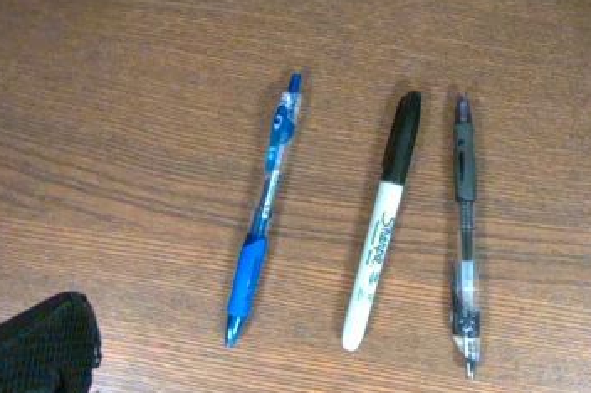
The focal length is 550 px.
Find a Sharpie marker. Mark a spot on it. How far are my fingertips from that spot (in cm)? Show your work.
Where the fingertips would meet: pixel (363, 320), depth ≈ 9.5 cm
Sharpie marker: pixel (407, 118), depth ≈ 28.8 cm
Ahead = object depth - fingertip depth = 28.8 - 9.5 = 19.3 cm
Right of the fingertips ≈ 2.1 cm
Down from the fingertips ≈ -3.8 cm
Straight-line distance = √(ahead² + right² + down²) = √(19.3² + 2.1² + (-3.8)²) = 19.8 cm
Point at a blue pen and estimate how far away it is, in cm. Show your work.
Position in the image: (254, 251)
Opposite edges: (229, 347), (297, 73)
Size in the image = √((297 - 229)² + (347 - 73)²) = 282 px
Real size ≈ 14.5 cm
Depth = focal length · real size / size in the image = 550 · 14.5 / 282 = 28.3 cm
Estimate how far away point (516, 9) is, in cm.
30.7
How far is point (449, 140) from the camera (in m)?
0.296
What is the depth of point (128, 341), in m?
0.279
